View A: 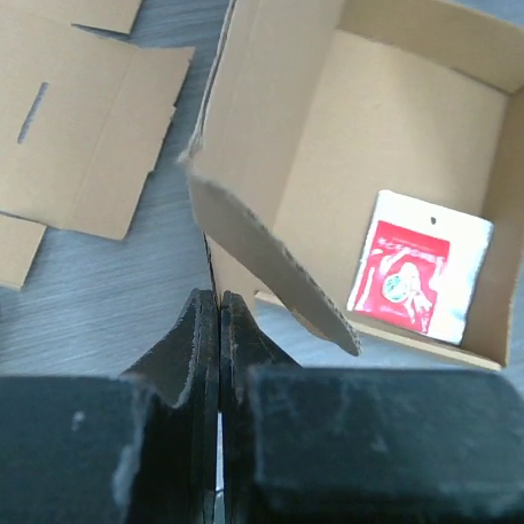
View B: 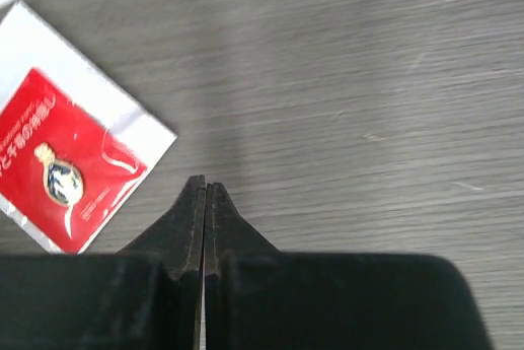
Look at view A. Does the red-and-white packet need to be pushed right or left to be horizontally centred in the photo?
left
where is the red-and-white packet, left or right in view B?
left
